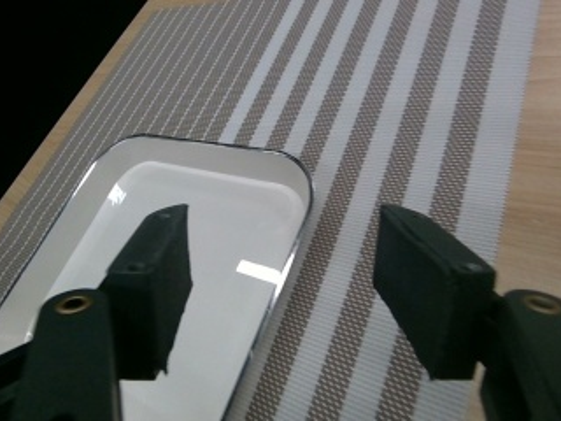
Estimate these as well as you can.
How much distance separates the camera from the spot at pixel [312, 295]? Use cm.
16.3 cm
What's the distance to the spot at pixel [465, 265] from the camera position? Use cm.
7.0 cm
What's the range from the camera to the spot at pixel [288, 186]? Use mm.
193 mm
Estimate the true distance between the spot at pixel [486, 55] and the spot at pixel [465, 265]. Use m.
0.167 m
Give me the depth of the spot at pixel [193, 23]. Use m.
0.309 m
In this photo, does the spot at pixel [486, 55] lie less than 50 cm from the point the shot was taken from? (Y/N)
Y
